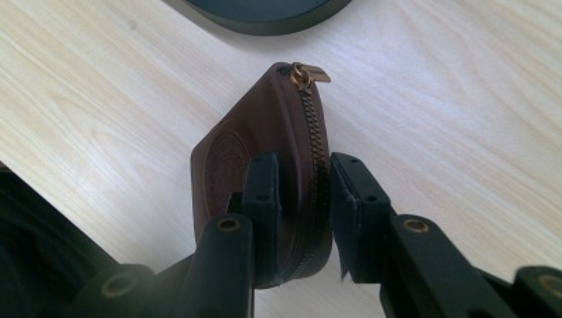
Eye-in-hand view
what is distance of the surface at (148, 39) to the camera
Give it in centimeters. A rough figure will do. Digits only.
21

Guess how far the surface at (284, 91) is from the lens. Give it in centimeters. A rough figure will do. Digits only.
12

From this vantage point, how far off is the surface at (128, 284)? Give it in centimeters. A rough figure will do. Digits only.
6

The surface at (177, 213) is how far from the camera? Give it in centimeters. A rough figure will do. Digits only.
22

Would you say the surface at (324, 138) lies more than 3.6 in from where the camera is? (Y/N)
Y

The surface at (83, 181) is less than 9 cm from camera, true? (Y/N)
N

